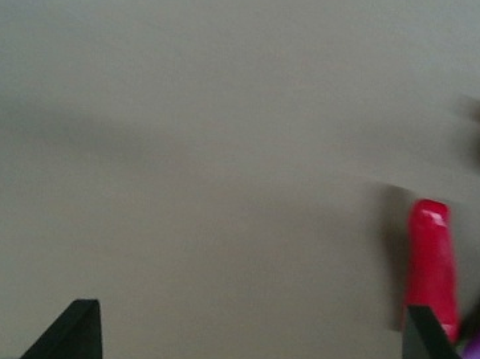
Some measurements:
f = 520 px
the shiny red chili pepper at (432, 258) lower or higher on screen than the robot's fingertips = higher
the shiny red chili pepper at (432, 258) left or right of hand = right
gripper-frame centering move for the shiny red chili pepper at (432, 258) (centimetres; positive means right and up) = [11.5, -4.1]
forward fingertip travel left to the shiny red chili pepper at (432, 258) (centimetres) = 20.0
